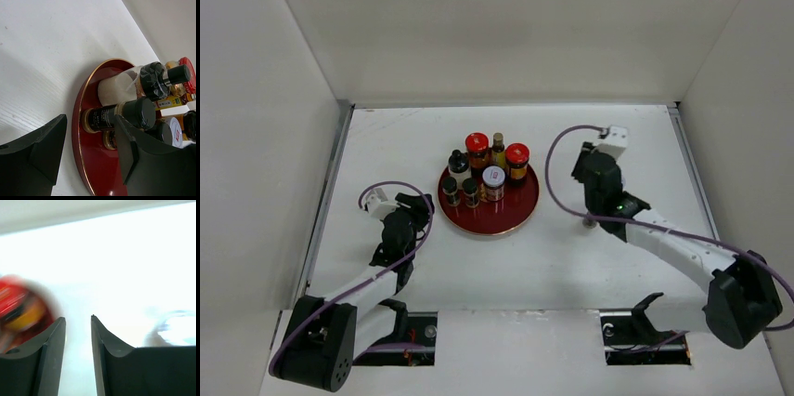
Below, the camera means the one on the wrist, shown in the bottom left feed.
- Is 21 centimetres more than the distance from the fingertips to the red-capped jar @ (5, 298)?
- yep
